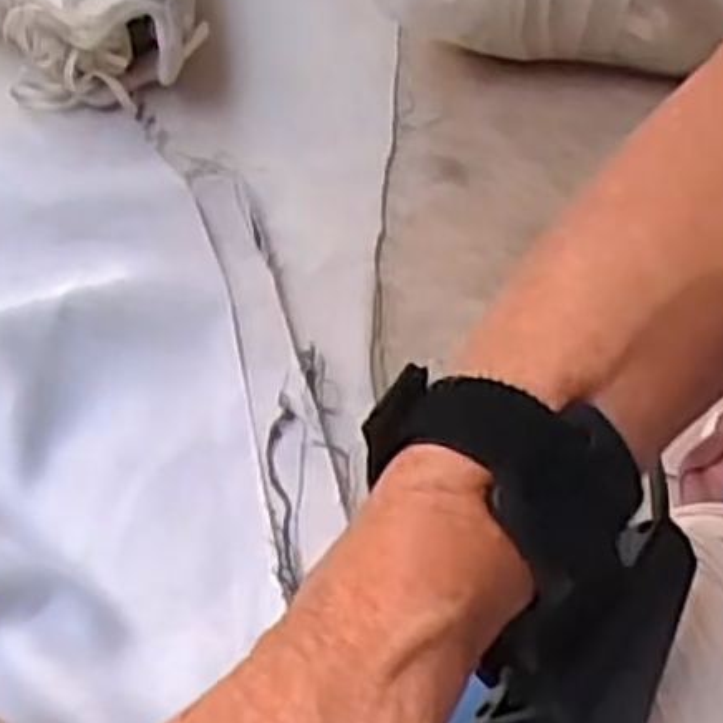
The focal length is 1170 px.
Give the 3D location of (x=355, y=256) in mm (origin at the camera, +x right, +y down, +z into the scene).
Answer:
(-4, -79, 881)

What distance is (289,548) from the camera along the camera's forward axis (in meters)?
0.734

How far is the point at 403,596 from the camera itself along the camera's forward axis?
0.765ft

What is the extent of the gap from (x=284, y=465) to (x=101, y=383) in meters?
0.135

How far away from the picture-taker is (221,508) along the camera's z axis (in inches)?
29.30

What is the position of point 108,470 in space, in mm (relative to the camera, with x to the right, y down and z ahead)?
(-163, 70, 752)

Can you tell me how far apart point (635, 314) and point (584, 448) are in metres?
0.033

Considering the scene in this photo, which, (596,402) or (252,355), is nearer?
(596,402)

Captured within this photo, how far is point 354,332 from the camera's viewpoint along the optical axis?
830mm

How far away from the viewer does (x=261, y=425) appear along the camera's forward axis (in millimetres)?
776

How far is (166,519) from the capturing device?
0.741 meters

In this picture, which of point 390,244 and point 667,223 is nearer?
point 667,223

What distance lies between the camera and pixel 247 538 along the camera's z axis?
0.734 metres

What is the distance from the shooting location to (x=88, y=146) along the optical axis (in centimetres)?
91.6

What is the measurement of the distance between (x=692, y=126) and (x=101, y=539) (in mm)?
535

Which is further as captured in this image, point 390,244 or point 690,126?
point 390,244

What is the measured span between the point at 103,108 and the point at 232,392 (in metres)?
0.307

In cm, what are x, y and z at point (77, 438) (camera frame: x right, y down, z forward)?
(-18.5, 5.0, 75.6)

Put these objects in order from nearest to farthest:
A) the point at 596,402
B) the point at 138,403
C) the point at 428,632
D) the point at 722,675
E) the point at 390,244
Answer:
the point at 428,632
the point at 596,402
the point at 722,675
the point at 138,403
the point at 390,244

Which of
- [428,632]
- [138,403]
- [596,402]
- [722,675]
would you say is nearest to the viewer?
[428,632]

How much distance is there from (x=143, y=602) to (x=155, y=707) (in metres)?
0.067

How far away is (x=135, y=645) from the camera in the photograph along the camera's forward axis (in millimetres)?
696
